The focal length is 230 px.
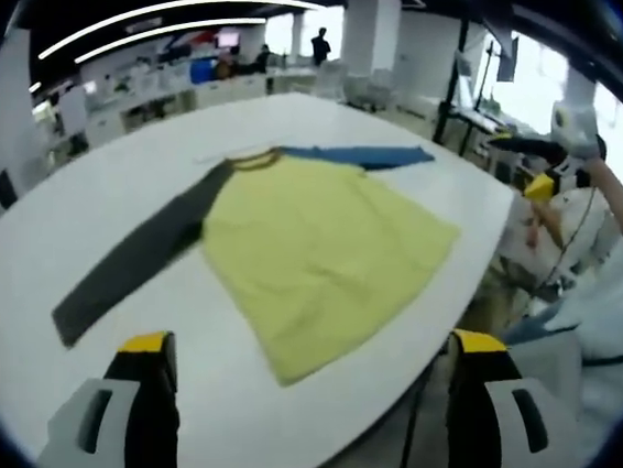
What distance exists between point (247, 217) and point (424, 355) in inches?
12.22

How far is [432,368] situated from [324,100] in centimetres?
117.4

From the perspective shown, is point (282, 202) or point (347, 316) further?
point (282, 202)

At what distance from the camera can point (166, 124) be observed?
0.749m

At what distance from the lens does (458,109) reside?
0.696 meters

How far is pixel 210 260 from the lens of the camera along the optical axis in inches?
11.37

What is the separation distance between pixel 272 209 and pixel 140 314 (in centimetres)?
25.4

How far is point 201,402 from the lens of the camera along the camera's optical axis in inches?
6.38

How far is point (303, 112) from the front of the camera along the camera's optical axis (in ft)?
2.739

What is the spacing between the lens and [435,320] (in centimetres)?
24.5

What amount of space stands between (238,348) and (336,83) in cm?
266.8

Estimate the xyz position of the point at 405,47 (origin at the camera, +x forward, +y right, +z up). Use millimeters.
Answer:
(3462, 1991, 3925)

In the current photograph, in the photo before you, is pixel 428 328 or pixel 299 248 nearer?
pixel 428 328

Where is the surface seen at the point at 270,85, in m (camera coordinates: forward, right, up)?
(3.299, -0.684, 2.482)

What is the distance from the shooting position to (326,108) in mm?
915

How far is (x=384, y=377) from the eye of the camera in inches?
7.77
